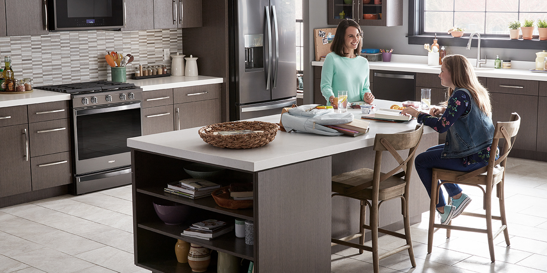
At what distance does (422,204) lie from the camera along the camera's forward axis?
4.09 m

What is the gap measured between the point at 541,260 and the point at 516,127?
79cm

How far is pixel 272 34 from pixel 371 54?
59.7 inches

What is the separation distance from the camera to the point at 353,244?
3336mm

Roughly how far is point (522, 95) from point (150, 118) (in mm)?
3552

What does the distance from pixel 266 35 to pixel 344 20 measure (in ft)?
6.09

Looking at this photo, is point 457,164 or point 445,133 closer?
point 457,164

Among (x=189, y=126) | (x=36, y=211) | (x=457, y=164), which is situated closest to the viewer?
(x=457, y=164)

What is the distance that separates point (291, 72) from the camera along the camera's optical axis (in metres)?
6.52

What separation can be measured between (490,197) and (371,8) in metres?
4.01

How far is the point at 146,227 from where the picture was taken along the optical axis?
309cm

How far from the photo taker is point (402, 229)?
404cm

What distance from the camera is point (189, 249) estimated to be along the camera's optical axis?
309 cm

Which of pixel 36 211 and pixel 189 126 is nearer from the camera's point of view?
pixel 36 211

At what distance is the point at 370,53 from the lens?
7180 mm

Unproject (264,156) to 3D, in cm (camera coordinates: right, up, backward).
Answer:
(-4, -9, -265)

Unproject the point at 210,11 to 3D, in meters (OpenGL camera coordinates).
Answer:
(-0.64, 1.26, -6.06)

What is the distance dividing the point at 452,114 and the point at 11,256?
8.92 feet

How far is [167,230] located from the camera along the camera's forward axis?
3039 millimetres

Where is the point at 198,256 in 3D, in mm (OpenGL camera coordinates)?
(-369, -593, -2973)

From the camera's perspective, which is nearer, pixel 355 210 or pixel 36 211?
pixel 355 210

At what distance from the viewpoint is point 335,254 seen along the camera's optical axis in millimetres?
3607

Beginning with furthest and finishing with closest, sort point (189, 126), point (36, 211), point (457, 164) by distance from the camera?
1. point (189, 126)
2. point (36, 211)
3. point (457, 164)
